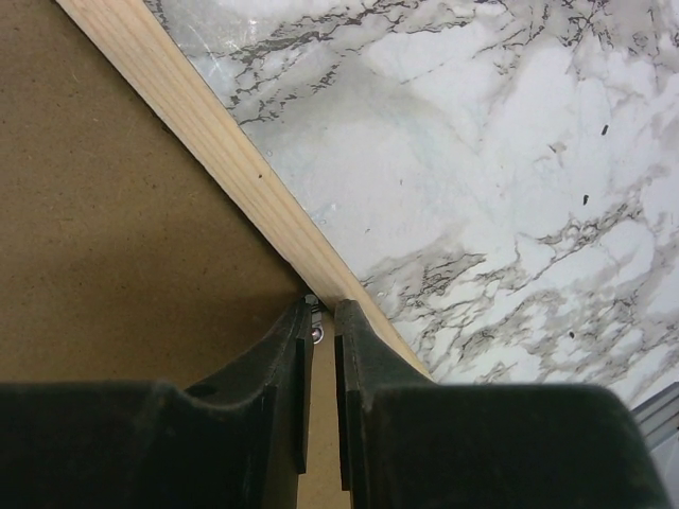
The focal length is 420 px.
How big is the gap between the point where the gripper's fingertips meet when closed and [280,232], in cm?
3.2

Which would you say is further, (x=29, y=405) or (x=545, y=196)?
(x=545, y=196)

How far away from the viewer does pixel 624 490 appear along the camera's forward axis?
2.9cm

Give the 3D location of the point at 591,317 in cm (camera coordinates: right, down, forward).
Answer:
(17.2, 4.2, 28.4)

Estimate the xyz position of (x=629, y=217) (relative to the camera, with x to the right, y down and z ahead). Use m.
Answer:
(0.185, -0.025, 0.266)

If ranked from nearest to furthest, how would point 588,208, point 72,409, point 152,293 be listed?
point 72,409
point 152,293
point 588,208

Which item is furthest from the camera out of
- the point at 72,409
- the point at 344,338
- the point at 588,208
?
the point at 588,208

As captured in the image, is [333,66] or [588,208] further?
[588,208]

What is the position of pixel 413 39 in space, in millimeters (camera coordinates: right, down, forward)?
(26, -79, 151)

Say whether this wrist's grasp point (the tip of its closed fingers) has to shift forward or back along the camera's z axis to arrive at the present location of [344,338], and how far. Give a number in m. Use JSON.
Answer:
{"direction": "back", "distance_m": 0.044}

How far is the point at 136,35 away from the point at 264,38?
3.8 centimetres

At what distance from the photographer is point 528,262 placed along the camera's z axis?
0.229 m

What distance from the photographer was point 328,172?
152 millimetres

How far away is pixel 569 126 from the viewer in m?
0.209

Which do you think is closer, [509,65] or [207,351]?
[207,351]

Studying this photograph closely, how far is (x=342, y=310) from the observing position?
133 millimetres

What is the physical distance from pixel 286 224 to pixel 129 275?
5.1 centimetres

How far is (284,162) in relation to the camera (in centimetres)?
14.3

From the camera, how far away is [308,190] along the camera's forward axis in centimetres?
15.1

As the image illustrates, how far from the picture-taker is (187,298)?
0.433 feet

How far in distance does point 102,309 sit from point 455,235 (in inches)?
5.73

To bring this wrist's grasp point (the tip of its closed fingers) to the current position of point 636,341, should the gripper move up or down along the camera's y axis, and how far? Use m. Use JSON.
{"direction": "down", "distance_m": 0.050}

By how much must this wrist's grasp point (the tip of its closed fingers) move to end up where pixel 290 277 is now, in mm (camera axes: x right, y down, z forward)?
(-13, -12, 2)

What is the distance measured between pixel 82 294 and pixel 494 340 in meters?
0.205

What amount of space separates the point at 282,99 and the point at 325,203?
4.0 cm

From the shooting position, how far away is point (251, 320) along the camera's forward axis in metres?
0.148

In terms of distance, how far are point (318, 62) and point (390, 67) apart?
0.096 feet
